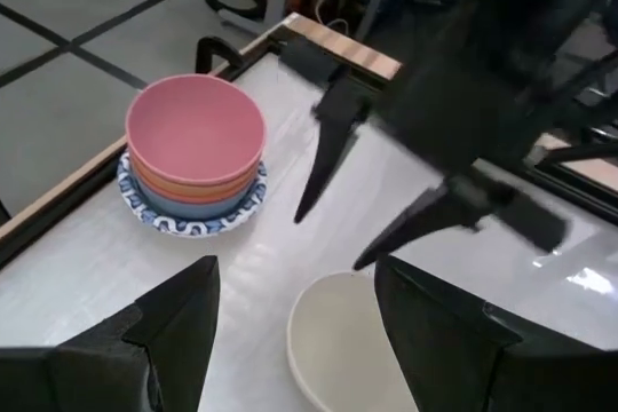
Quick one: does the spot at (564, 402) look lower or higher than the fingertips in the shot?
lower
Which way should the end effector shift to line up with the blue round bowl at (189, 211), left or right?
left
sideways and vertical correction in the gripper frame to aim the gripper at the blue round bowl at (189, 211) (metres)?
left by 0.097 / down by 0.092
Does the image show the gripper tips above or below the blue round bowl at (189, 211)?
below
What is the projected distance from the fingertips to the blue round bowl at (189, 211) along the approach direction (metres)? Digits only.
0.305
